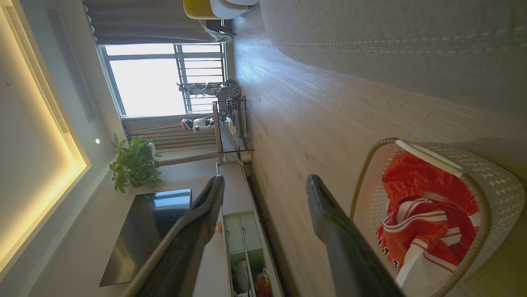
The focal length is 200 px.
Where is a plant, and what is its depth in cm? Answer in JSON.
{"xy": [134, 166], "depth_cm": 315.4}
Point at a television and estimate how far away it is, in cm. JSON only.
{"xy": [158, 208], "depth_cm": 264.6}
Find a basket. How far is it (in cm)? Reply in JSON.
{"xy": [462, 160], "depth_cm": 32.6}
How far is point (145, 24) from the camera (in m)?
3.113
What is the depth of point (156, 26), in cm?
315.0
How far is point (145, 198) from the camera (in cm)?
283.5
